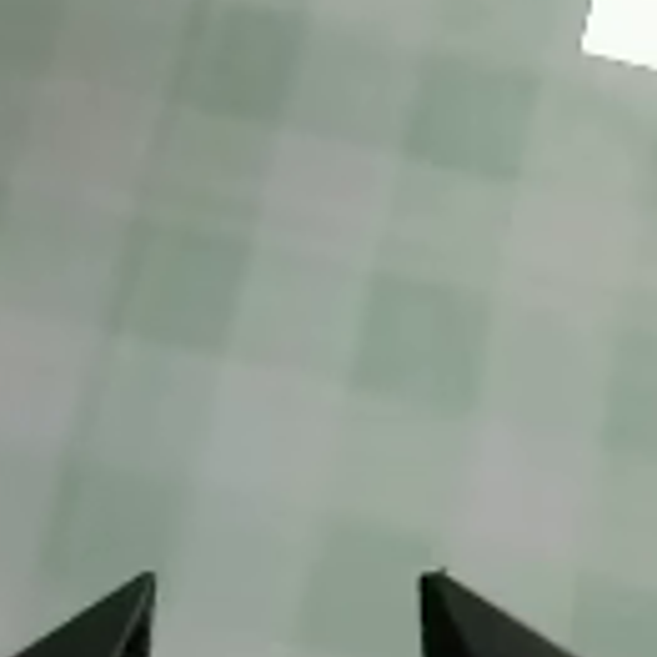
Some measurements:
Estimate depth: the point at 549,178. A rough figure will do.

39 cm

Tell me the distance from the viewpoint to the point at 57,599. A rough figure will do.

34 cm

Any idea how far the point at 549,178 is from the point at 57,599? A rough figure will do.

21 cm

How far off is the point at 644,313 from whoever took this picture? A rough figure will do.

38 cm

